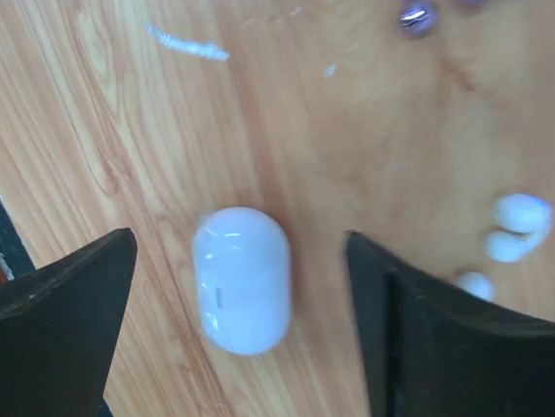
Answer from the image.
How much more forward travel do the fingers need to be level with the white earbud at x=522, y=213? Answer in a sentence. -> Along the gripper's pointing direction, the white earbud at x=522, y=213 lies ahead of the fingertips by 1.3 cm.
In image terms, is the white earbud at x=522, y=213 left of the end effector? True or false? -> False.
